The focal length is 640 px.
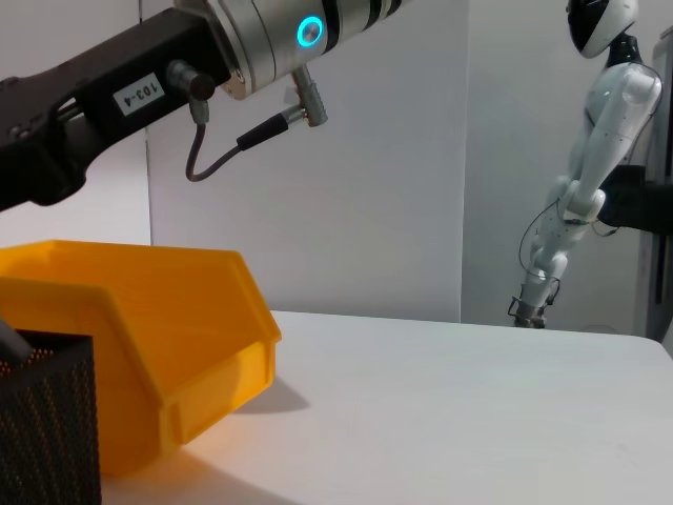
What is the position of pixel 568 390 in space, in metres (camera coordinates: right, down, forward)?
(0.192, 0.109, 0.519)

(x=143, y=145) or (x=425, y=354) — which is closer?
(x=425, y=354)

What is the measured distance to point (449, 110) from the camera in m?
0.735

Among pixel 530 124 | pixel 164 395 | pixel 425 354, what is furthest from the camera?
pixel 530 124

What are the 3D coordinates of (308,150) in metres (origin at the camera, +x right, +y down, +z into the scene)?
(-0.025, -0.126, 0.773)

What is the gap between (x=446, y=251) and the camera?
2.491ft

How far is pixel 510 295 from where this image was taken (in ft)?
7.896

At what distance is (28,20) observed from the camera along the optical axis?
0.605 metres

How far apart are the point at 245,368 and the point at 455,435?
150 mm

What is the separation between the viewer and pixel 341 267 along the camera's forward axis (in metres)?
0.785

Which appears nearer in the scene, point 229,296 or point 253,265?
point 229,296

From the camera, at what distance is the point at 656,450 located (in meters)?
0.415

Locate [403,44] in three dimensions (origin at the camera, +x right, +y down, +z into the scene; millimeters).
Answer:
(84, -240, 734)

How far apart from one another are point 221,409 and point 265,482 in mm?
51

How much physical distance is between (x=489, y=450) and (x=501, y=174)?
2.050 metres

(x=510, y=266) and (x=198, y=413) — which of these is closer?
(x=198, y=413)

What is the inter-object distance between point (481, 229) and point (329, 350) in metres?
1.863

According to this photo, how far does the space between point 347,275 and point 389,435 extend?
35.9 cm

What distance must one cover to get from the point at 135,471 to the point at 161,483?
1.9cm

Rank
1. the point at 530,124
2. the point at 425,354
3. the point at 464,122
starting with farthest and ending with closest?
1. the point at 530,124
2. the point at 464,122
3. the point at 425,354

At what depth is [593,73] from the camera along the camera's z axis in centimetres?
224.9

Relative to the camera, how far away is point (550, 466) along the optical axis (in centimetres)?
39.6

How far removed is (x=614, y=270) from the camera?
220.6cm
